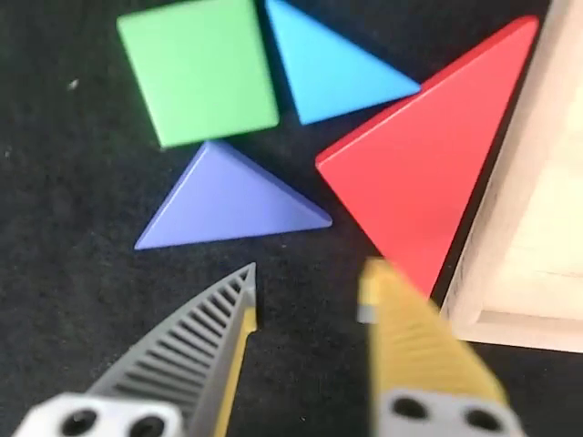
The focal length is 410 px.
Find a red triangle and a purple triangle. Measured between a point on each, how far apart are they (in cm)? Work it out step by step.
Red triangle: at (437, 158), depth ≈ 12.7 cm
Purple triangle: at (223, 199), depth ≈ 13.5 cm
Difference across the image ≈ 6.8 cm
Depth difference = 13.5 - 12.7 = 0.8 cm
Straight-line distance = √(difference across the image² + depth difference²) = √(6.8² + 0.8²) = 6.8 cm
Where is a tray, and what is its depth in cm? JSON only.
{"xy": [533, 264], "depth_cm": 14.9}
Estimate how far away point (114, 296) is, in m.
0.159
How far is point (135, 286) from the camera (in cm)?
15.6
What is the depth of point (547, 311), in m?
0.161
